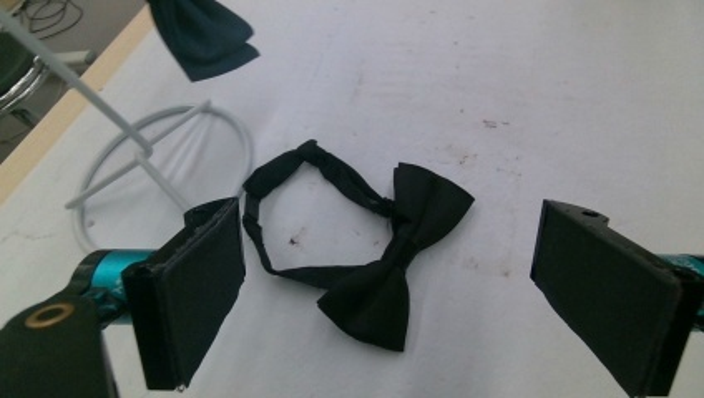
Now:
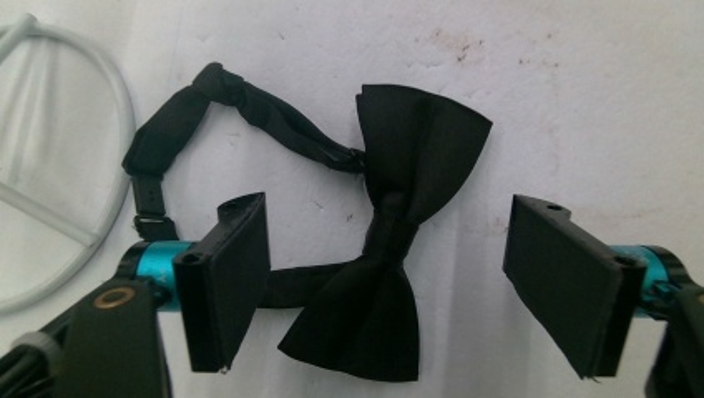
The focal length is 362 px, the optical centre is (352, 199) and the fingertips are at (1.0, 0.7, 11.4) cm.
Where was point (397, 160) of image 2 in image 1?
[412, 205]
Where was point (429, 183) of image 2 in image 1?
[431, 222]
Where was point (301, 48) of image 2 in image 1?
[365, 142]
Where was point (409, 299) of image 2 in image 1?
[405, 295]
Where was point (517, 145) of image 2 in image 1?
[490, 216]
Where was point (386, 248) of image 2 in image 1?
[397, 256]
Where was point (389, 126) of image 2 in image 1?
[410, 186]
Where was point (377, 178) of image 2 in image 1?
[398, 214]
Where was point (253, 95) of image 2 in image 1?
[332, 160]
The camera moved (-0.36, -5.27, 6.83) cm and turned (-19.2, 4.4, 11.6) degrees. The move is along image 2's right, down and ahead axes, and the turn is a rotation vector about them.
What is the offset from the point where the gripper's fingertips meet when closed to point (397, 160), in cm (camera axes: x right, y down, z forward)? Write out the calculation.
In image 1: (412, 205)
Lens distortion: small
With the camera's turn undone = (412, 205) rotated by (19.2, -4.4, -11.6) degrees = (374, 71)
Shift in y = 71 − 160 = -89 px
Pixels from centre = 71 − 199 = -128 px
Depth = (focal length × move down − pixels from centre × move ahead) ÷ shift = (362 × (-5.27) − (-128) × 6.83) ÷ (-89) = (-1907.74 − (-874.24)) ÷ (-89) = -1033.5 ÷ (-89) = 11.6 cm
Right of the camera = (x − centre x) × depth ÷ focal length = (397 − 352) × 11.6 ÷ 362 = 1.4 cm
Down from the camera = (y − centre y) × depth ÷ focal length = (160 − 199) × 11.6 ÷ 362 = -1.2 cm
Offset = (right, down, depth) − fingertips = (1.4, -1.2, 11.6) − (1.0, 0.7, 11.4) = (0.4, -1.9, 0.2) cm
Between the fingers? no
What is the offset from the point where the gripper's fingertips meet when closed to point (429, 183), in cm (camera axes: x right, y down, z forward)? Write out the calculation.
In image 1: (431, 222)
Lens distortion: small
With the camera's turn undone = (431, 222) rotated by (19.2, -4.4, -11.6) degrees = (395, 85)
Shift in y = 85 − 183 = -98 px
Pixels from centre = 85 − 199 = -114 px
Depth = (focal length × move down − pixels from centre × move ahead) ÷ shift = (362 × (-5.27) − (-114) × 6.83) ÷ (-98) = (-1907.74 − (-778.62)) ÷ (-98) = -1129.12 ÷ (-98) = 11.5 cm
Right of the camera = (x − centre x) × depth ÷ focal length = (429 − 352) × 11.5 ÷ 362 = 2.4 cm
Down from the camera = (y − centre y) × depth ÷ focal length = (183 − 199) × 11.5 ÷ 362 = -0.5 cm
Offset = (right, down, depth) − fingertips = (2.4, -0.5, 11.5) − (1.0, 0.7, 11.4) = (1.4, -1.2, 0.1) cm
Between the fingers? maybe
